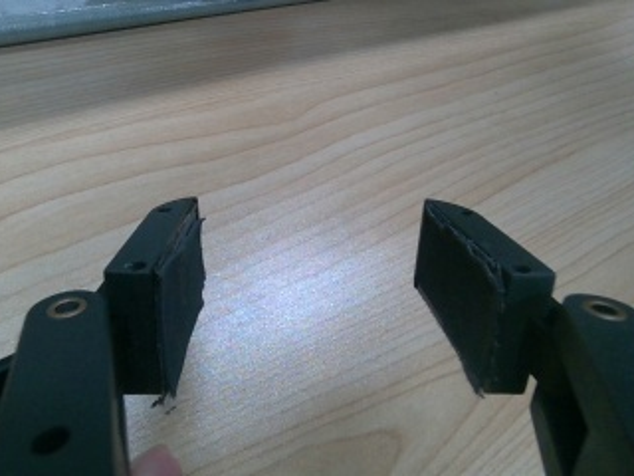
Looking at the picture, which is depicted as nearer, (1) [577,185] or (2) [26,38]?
(2) [26,38]

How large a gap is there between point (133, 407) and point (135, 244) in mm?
56

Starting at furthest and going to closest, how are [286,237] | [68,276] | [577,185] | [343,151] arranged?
1. [577,185]
2. [343,151]
3. [286,237]
4. [68,276]

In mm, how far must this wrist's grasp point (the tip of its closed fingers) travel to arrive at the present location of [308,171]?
70

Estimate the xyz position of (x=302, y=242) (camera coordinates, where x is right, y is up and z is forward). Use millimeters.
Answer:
(-6, -2, 155)

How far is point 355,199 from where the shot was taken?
0.566 feet

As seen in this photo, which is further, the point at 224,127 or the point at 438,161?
the point at 438,161

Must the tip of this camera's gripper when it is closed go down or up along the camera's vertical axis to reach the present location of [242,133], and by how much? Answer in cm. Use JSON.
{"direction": "up", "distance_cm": 3.8}

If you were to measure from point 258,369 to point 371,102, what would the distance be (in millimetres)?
138

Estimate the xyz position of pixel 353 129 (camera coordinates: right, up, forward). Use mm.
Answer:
(16, 48, 194)

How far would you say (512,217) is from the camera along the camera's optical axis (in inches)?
7.52

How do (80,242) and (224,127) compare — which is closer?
(80,242)

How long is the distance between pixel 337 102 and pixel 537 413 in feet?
0.518

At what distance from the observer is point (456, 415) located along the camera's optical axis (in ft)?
0.452

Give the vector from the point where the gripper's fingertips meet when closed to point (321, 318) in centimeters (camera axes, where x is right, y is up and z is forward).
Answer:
(0.5, -3.1, 3.5)

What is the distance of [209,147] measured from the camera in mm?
166

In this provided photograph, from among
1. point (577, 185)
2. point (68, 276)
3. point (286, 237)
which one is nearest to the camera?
point (68, 276)

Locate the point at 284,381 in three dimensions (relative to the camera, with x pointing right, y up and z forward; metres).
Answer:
(-0.010, -0.043, 0.128)

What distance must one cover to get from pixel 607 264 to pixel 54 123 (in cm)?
23.0

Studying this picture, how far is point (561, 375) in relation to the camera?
0.238 ft

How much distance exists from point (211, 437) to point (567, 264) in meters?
0.155

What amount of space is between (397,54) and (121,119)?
148mm

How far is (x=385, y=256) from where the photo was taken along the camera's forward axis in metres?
0.162

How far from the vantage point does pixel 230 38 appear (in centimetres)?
20.5

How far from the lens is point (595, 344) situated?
0.066 metres

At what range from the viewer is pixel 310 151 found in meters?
0.180

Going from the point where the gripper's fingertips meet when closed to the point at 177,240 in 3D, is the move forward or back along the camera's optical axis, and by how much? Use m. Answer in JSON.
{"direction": "back", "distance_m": 0.021}
